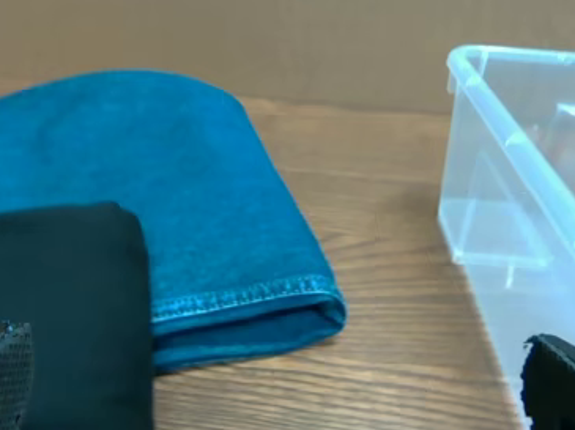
Q1. Which is nearer to the fingertips of the gripper, the black cloth located at [44, 266] or the blue cloth located at [136, 139]?
A1. black cloth

